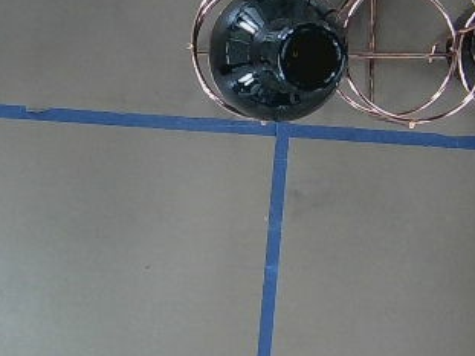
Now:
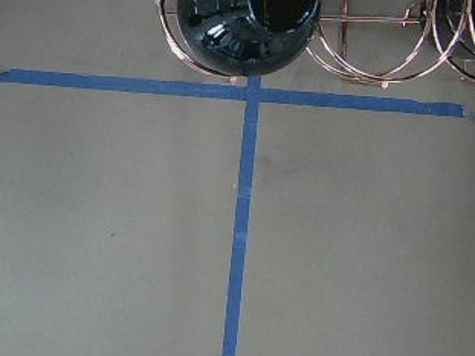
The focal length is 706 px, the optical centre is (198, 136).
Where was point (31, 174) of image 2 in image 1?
[68, 209]
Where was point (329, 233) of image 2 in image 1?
[359, 265]
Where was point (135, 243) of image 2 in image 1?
[169, 276]
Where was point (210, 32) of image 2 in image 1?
[240, 80]
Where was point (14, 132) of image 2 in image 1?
[52, 168]
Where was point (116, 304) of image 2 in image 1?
[151, 335]
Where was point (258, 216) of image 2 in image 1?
[289, 248]
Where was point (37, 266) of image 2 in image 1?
[75, 298]
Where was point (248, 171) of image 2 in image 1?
[278, 205]
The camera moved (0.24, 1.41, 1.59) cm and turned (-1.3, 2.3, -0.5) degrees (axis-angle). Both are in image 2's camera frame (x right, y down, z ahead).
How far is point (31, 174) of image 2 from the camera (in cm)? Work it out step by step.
In image 1: (68, 209)
Lens distortion: small
Corrected for the turn = (68, 209) rotated by (1.3, -2.3, 0.5) degrees = (38, 192)
Disparity in y = 192 - 174 = 18 px
Pixels from centre = 192 - 136 = 56 px
Depth = (focal length * move down - pixels from centre * move ahead) / disparity = (706 * 1.41 - 56 * 1.59) / 18 = (995.46 - 89.04) / 18 = 906.42 / 18 = 50.4 cm
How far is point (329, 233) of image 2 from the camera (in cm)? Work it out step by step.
In image 1: (359, 265)
Lens distortion: small
Corrected for the turn = (359, 265) rotated by (1.3, -2.3, 0.5) degrees = (328, 249)
Disparity in y = 249 - 233 = 16 px
Pixels from centre = 249 - 136 = 113 px
Depth = (focal length * move down - pixels from centre * move ahead) / disparity = (706 * 1.41 - 113 * 1.59) / 16 = (995.46 - 179.67) / 16 = 815.79 / 16 = 51.0 cm
